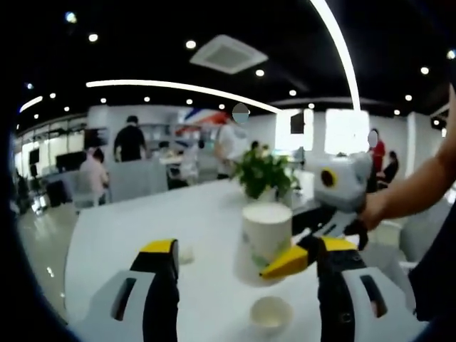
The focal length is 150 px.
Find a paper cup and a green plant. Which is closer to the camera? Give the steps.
Paper cup: pixel (265, 239), depth ≈ 13.0 cm
Green plant: pixel (260, 172), depth ≈ 75.6 cm
Depths: 13.0 < 75.6
Answer: paper cup
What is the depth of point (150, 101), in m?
3.99
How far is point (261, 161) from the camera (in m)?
0.83
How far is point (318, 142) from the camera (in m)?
5.23
